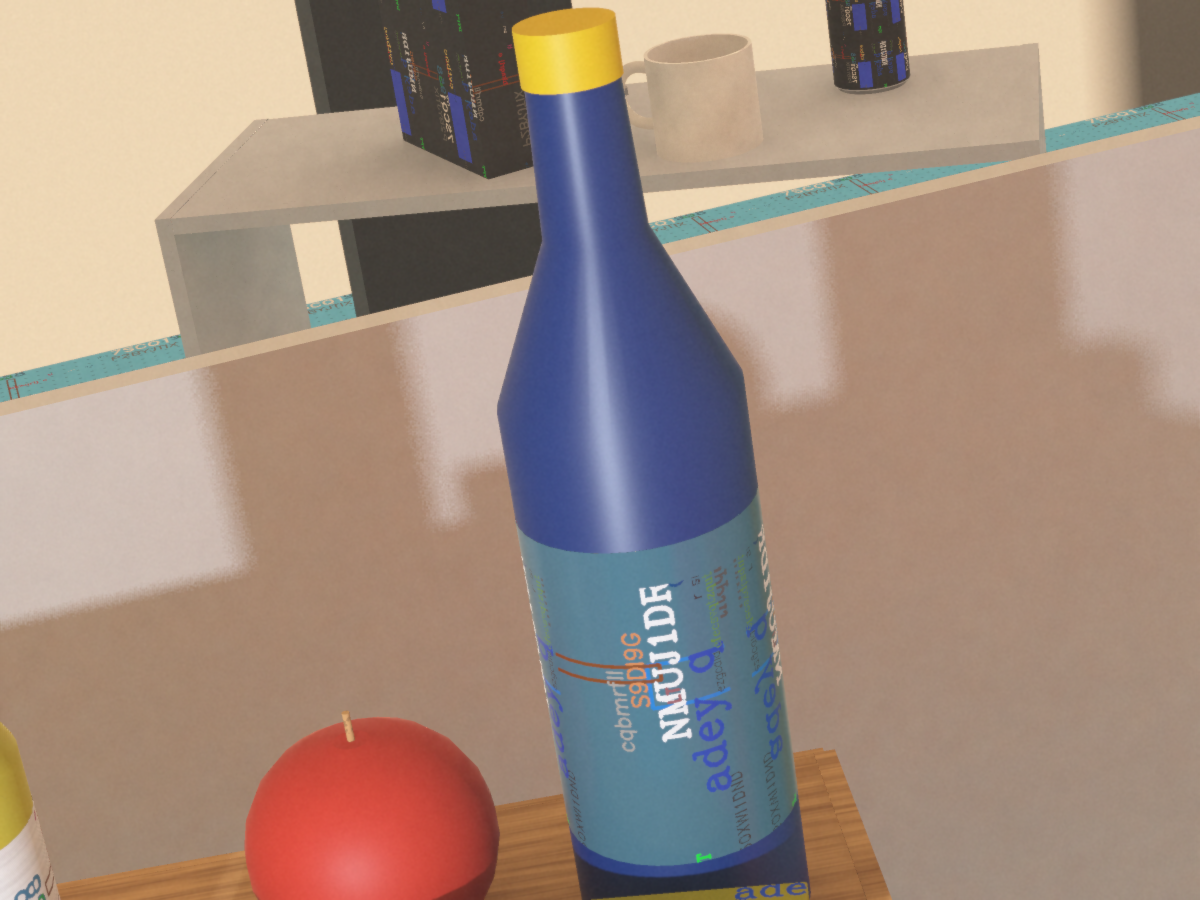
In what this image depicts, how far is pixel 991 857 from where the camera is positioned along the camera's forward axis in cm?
148.3

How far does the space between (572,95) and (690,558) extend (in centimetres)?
14.1

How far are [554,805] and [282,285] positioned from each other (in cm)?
147.7

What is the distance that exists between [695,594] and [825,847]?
14.7 centimetres

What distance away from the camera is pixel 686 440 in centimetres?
70.5

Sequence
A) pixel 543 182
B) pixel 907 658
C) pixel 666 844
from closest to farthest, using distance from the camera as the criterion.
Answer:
pixel 543 182, pixel 666 844, pixel 907 658

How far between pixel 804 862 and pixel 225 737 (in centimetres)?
57.6

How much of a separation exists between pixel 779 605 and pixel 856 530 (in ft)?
0.201

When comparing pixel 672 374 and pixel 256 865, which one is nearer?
pixel 672 374

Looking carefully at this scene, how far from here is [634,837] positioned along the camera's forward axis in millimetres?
756

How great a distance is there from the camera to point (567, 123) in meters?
0.686

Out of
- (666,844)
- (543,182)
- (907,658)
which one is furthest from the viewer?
(907,658)

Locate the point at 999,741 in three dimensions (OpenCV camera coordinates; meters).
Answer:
(0.241, 0.176, 1.454)

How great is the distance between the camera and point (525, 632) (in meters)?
1.333

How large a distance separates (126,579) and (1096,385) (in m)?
0.559

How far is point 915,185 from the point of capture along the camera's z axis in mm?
1330

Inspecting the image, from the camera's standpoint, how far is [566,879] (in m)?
0.831

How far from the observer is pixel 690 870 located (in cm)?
75.8

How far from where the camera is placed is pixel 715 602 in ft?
2.384

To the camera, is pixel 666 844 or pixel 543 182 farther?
pixel 666 844

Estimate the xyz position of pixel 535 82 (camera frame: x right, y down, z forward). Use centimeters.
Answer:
(-1.8, -10.4, 68.5)

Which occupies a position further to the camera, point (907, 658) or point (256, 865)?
point (907, 658)

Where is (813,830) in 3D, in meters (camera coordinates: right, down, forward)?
(0.074, 0.132, 0.836)
